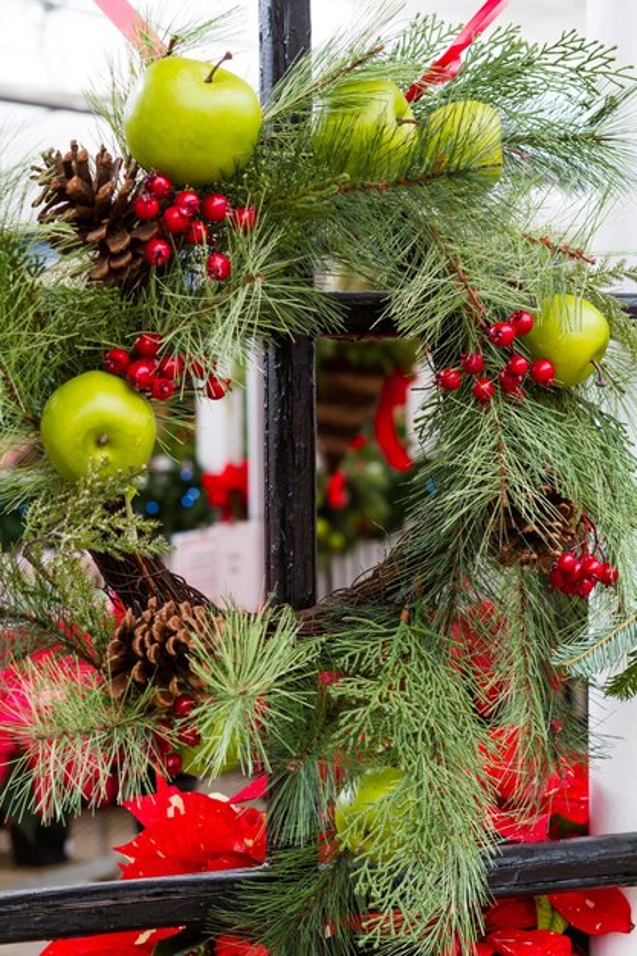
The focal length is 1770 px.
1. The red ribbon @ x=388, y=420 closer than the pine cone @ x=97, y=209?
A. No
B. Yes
A
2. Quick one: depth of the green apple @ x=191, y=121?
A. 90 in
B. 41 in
B
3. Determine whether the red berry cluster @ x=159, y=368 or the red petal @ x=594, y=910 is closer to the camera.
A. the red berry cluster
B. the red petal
A
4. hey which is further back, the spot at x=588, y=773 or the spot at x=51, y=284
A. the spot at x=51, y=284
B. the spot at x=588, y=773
B
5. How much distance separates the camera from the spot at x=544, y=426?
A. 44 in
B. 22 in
A
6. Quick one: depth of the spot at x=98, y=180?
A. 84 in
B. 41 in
B
